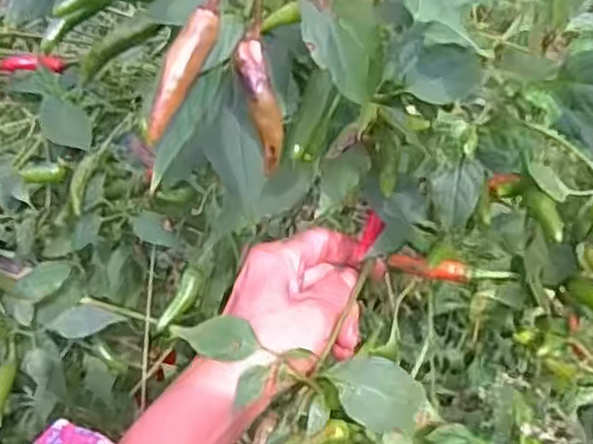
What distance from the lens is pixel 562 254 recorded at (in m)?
0.351

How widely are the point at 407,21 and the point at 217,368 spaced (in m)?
0.179

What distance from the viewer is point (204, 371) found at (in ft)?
1.160

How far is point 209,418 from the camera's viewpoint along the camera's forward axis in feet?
1.131

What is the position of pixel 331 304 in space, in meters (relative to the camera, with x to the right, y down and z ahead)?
(0.017, 0.042, 0.398)

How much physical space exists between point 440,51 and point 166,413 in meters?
0.197

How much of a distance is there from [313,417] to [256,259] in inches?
3.99

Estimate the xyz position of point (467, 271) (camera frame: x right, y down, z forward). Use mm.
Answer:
(77, 22, 359)

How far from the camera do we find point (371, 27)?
0.676ft

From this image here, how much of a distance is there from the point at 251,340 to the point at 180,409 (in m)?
0.045

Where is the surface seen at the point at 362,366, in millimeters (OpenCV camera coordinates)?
(28, 64, 347)

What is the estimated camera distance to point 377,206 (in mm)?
397

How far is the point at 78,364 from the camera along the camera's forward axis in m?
0.462

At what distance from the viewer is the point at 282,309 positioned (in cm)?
37.4

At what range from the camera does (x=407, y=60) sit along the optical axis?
0.266 metres

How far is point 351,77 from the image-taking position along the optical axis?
201 millimetres
